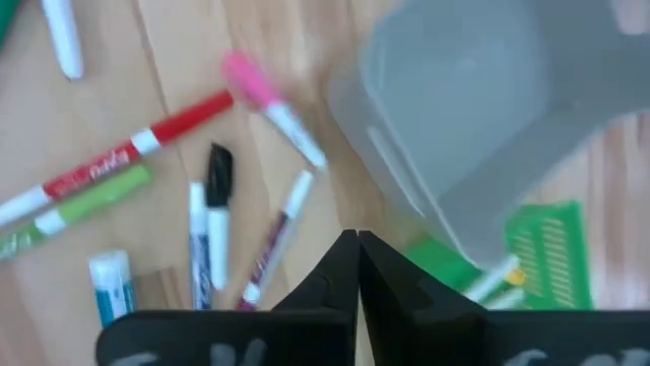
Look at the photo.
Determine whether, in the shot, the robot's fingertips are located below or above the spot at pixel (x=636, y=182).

The robot's fingertips appear below the spot at pixel (x=636, y=182) in the shot.

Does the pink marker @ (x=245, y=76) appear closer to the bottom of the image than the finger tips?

Nope.

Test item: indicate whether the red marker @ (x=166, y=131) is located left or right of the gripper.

I'm going with left.

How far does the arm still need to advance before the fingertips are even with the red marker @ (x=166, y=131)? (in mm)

87 mm ahead.

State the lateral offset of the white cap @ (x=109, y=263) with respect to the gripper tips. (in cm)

It comes to 13.1 cm left.

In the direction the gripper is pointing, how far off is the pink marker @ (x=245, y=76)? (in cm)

Approx. 11.3 cm.

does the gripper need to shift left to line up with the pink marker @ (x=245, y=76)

Yep

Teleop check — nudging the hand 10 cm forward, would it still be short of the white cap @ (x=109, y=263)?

Nope

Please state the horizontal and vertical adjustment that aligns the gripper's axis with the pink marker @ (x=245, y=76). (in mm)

Move 59 mm left and 47 mm up.

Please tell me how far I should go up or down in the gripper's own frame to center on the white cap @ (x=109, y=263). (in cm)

Move 4.9 cm down.

